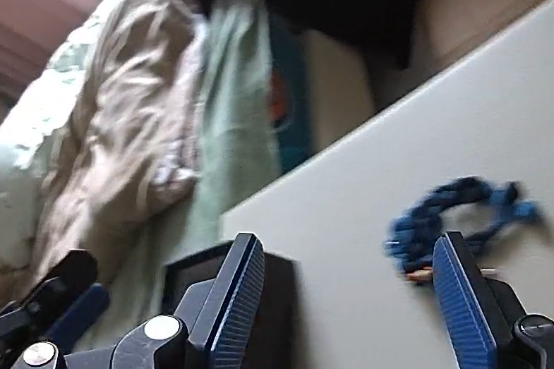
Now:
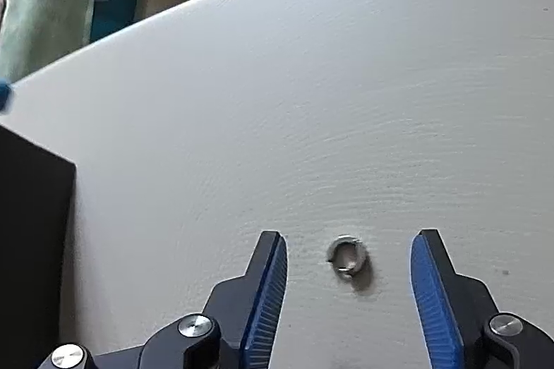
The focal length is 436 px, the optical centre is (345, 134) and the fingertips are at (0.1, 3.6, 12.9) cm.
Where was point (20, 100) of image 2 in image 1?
[237, 224]
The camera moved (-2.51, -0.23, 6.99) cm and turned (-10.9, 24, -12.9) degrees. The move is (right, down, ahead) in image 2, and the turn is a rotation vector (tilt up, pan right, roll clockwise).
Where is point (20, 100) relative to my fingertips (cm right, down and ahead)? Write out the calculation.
Same point in image 1: (237, 224)
Lens distortion: too large to triangulate
Depth by eye ≈ 24.0 cm
Right of the camera ≈ -22.6 cm
Down from the camera ≈ -2.4 cm
From the fingertips = (right, down, depth) - fingertips = (-22.6, -2.4, 24.0) - (0.1, 3.6, 12.9) = (-22.7, -6.0, 11.1) cm
Is that point where the fingertips would close? no
